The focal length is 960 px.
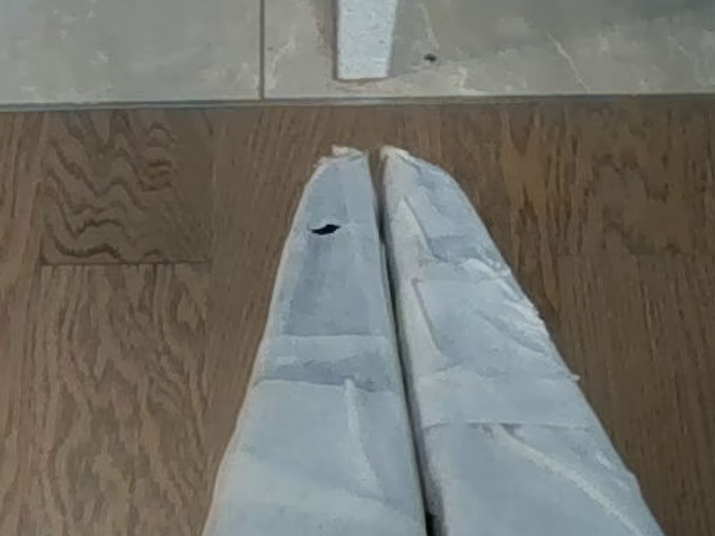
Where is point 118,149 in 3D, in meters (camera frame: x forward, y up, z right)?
(0.753, 0.095, -0.194)

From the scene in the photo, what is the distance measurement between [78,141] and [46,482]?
0.267 meters

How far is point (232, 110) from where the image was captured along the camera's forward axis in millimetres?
767

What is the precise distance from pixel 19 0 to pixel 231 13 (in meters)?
0.182

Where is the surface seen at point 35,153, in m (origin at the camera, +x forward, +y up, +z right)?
(0.749, 0.091, -0.260)

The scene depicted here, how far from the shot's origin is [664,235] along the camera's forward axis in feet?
2.466

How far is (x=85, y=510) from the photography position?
67.1 centimetres

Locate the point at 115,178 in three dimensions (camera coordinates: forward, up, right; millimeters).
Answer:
(745, 70, -194)

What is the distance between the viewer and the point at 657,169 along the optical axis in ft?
2.517

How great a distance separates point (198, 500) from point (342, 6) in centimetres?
36.3

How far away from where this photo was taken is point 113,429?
68.8 cm

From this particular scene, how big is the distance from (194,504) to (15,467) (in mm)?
133

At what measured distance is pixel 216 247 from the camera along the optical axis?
733 mm

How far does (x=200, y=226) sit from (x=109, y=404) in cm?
15.2

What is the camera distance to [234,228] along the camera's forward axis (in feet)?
2.422

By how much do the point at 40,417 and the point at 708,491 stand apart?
1.585 feet

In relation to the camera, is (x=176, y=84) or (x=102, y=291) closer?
(x=102, y=291)

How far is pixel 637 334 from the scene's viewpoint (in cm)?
72.9

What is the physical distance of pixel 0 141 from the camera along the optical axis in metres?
0.749

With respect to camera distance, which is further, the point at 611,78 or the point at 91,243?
the point at 611,78
